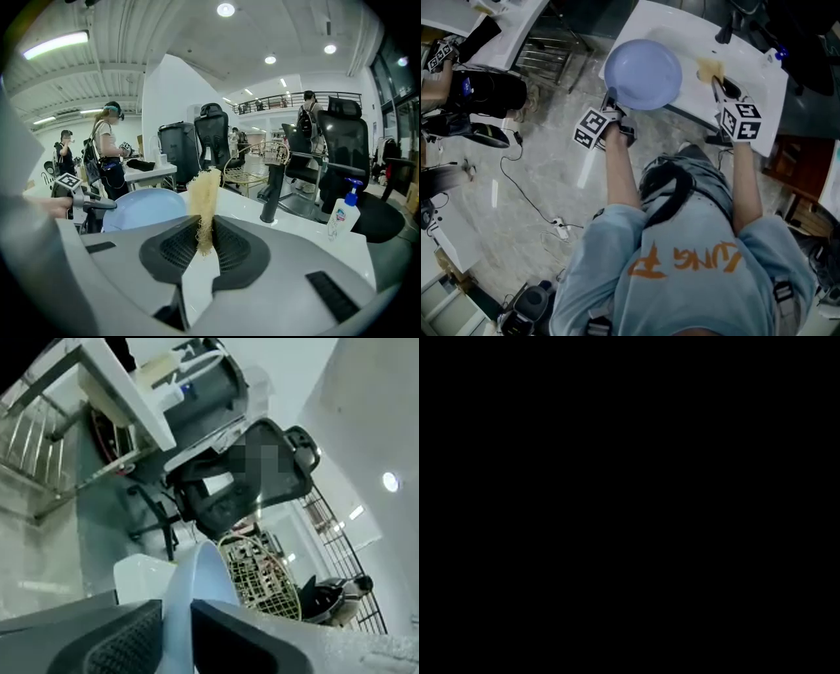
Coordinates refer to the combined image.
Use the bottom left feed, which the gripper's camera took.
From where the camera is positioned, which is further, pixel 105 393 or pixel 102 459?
pixel 102 459

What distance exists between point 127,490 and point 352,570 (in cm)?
658.1

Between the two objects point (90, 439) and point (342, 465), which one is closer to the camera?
point (90, 439)

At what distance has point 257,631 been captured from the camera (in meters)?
0.073

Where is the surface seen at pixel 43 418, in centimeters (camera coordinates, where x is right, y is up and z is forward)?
(-99.4, 54.5, 88.7)

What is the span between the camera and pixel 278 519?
6.112 meters

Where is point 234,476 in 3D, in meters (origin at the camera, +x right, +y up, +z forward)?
(0.141, 0.168, 1.108)

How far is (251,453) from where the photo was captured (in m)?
1.148

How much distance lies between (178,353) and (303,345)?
8.858ft

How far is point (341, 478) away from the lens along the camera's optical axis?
19.207ft

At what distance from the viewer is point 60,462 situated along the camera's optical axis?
0.817m

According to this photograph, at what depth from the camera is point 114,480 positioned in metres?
1.186

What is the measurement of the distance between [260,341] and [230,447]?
1.989 metres

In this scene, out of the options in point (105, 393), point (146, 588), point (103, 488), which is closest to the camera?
point (146, 588)

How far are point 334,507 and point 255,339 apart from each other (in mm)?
5542

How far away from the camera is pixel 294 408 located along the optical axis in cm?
363.4

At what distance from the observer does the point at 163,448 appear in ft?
2.403
